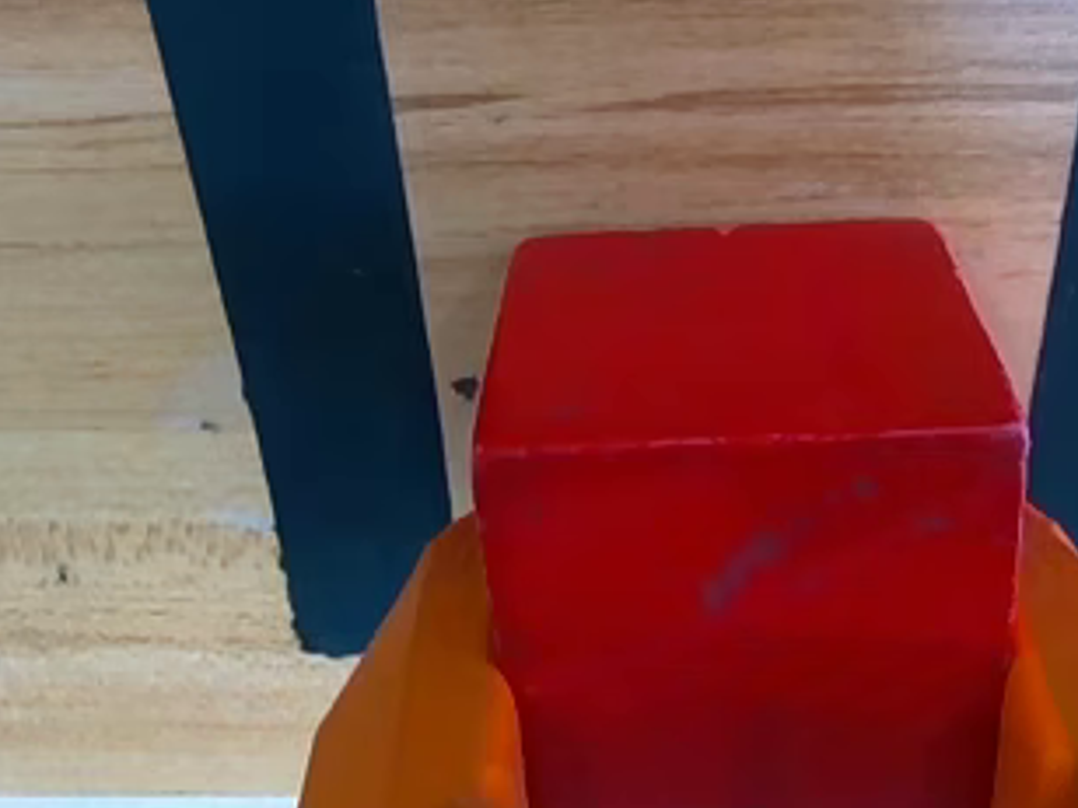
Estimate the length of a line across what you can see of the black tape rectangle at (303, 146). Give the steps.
True size ~ 2.0 cm
Endpoints: (189, 173), (394, 125)
Apparent size = sqrt((394 - 189)**2 + (173 - 125)**2) = 211 px
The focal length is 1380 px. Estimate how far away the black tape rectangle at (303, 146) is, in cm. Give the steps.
Distance from the camera = focal length * true size / apparent size = 1380 * 2.0 / 211 = 13.1 cm
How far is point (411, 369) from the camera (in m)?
0.14
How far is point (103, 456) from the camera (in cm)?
14.9
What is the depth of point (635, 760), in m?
0.11
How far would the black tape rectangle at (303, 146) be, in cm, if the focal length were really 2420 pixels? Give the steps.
Distance from the camera = focal length * true size / apparent size = 2420 * 2.0 / 211 = 22.9 cm
